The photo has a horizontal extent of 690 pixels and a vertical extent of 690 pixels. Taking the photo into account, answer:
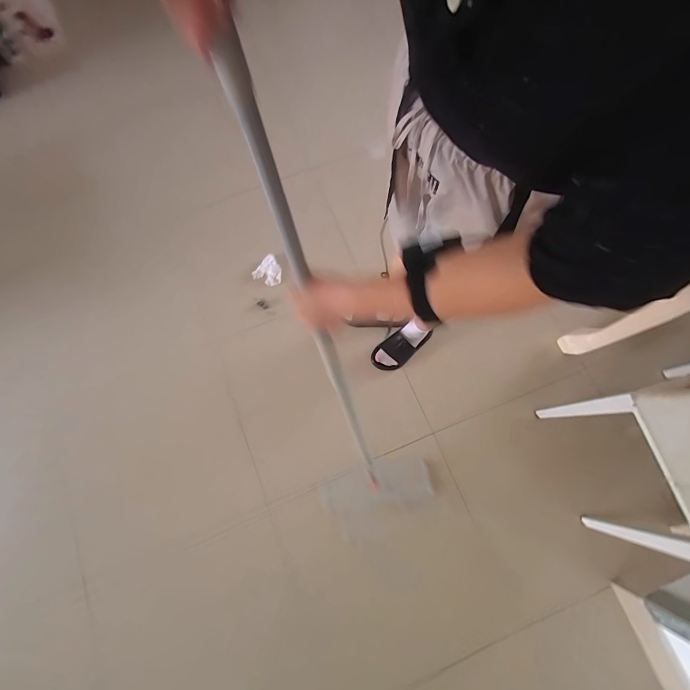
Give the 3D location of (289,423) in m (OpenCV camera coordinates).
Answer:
(-0.193, 0.275, 1.170)

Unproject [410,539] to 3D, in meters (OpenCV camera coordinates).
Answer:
(0.204, 0.601, 1.032)

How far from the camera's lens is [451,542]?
1049mm

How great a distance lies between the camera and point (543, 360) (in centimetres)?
118.4

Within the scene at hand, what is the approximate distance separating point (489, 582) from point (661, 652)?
40.1 centimetres

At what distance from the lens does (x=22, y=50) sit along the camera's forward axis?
1.61 metres

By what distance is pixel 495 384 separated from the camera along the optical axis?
3.883ft

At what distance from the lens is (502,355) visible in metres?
1.21

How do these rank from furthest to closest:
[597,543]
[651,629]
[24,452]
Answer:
[24,452], [597,543], [651,629]

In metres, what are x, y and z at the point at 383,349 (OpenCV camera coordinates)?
(0.135, 0.015, 1.161)

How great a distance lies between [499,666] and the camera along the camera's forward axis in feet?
5.52

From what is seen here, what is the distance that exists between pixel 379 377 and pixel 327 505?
456 millimetres

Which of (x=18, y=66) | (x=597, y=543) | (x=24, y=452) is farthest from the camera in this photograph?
(x=18, y=66)

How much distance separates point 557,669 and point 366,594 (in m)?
1.33

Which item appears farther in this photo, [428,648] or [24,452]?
[24,452]

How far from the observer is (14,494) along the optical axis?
126.9cm

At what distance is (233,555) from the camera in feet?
3.28

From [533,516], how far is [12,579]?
174.3 cm

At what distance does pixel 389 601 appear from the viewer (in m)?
0.97

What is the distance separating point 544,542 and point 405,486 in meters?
0.45

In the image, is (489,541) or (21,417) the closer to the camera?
(489,541)

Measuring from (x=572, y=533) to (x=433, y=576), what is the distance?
1.455ft

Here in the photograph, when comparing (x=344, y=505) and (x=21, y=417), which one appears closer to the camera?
(x=344, y=505)
